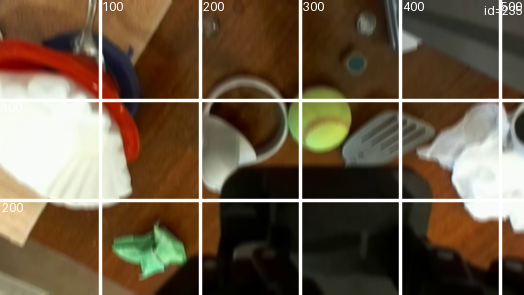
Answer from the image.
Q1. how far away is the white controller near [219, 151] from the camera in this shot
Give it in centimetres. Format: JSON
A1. {"estimate_cm": 36.0}

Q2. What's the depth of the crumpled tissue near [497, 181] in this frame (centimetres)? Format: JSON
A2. {"estimate_cm": 43.1}

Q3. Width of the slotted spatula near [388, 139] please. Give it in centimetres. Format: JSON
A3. {"estimate_cm": 9.0}

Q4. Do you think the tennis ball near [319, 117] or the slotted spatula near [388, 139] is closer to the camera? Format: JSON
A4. {"estimate": "tennis ball"}

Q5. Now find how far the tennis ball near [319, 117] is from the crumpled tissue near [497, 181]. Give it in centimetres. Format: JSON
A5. {"estimate_cm": 22.5}

